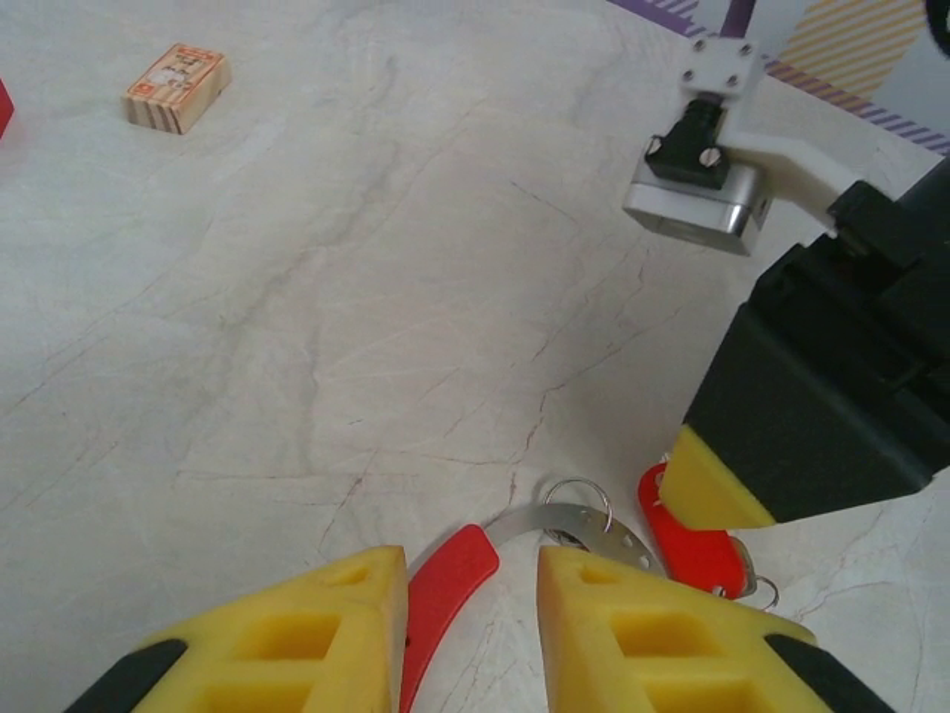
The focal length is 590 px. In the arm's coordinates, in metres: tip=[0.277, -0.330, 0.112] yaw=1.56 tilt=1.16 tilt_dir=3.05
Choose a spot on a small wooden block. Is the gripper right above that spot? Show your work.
Small wooden block: pixel (186, 80)
Going straight down, the gripper lands at: (409, 694)
Gap right in the image ≈ -0.134 m
Gap up in the image ≈ 0.268 m
Image right, in the arm's axes = (cos(yaw), sin(yaw)) = (cos(1.56), sin(1.56)) = (0.011, 1.000)
Image up, in the arm's axes = (-sin(yaw), cos(yaw)) = (-1.000, 0.011)
Move = gap right × image right + gap up × image up = -0.134 × (0.011, 1.000) + 0.268 × (-1.000, 0.011) = (-0.269, -0.131) m
New position = tip + move = (0.277, -0.330) + (-0.269, -0.131) = (0.008, -0.461) m
Distance to move = √((-0.269)² + (-0.131)²) = 0.299 m
Lined up (within 0.02 m)? 0.299 ≥ 0.02, so no
